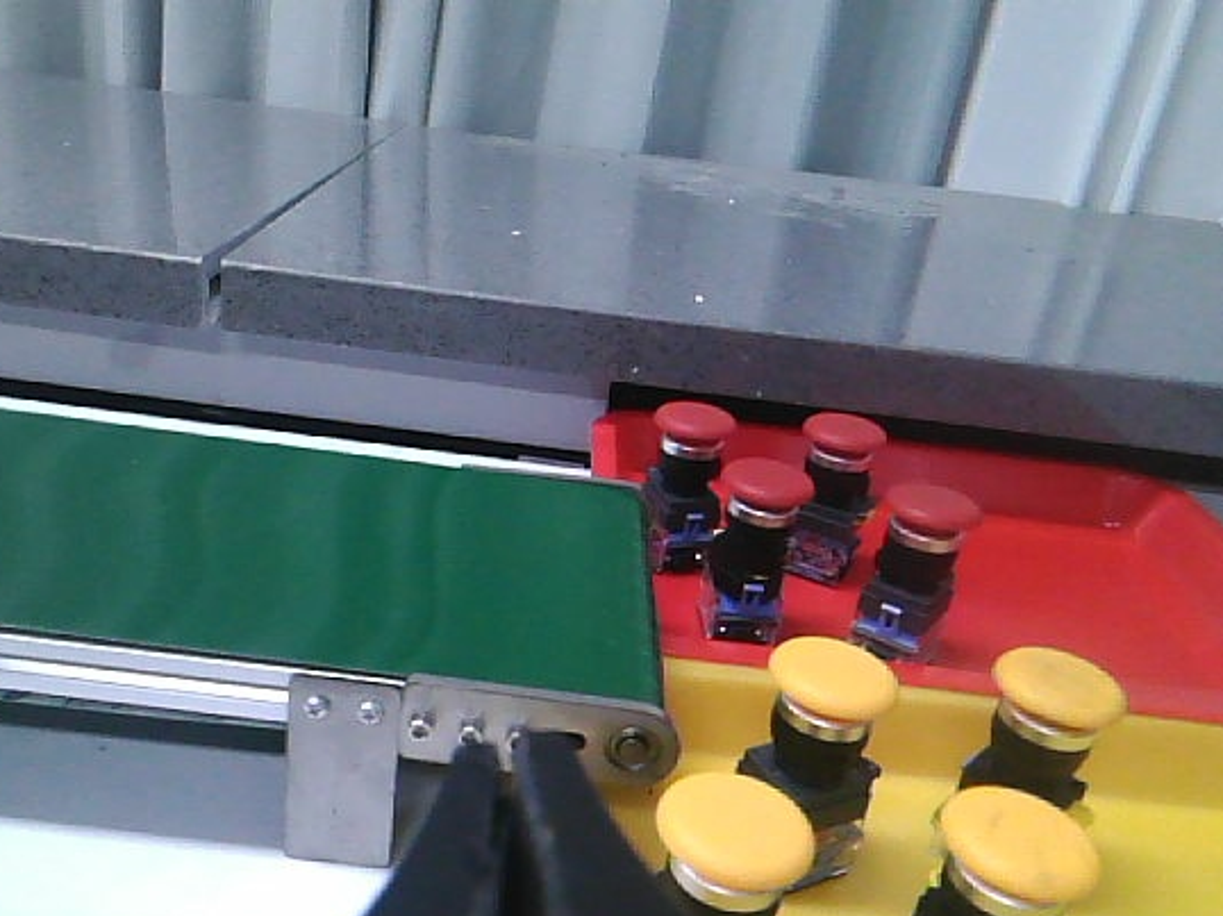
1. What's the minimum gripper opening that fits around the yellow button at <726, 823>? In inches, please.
1.5 inches.
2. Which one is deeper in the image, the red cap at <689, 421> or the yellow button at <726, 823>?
The red cap.
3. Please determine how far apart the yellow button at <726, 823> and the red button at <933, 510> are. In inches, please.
8.7 inches.
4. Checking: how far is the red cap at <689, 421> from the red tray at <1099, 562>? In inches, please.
9.9 inches.
